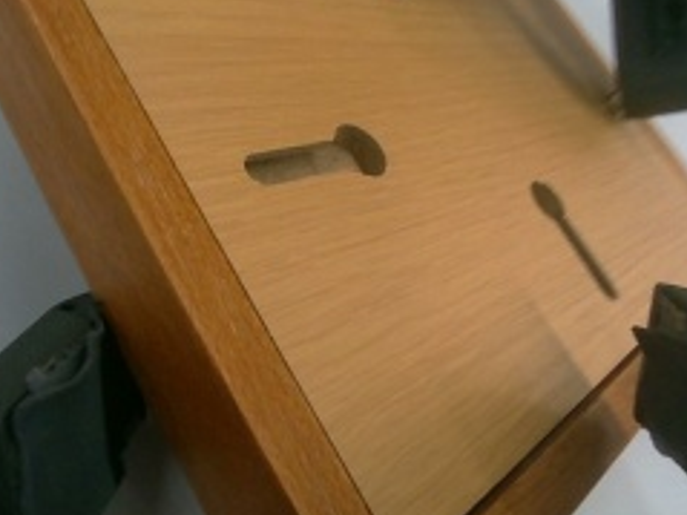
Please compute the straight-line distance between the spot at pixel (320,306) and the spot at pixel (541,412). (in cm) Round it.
4 centimeters
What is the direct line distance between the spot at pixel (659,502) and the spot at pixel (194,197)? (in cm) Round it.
14 centimeters
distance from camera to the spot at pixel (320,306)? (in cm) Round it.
7 centimeters
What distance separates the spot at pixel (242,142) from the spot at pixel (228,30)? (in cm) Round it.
2 centimeters
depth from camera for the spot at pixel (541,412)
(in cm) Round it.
9 centimeters
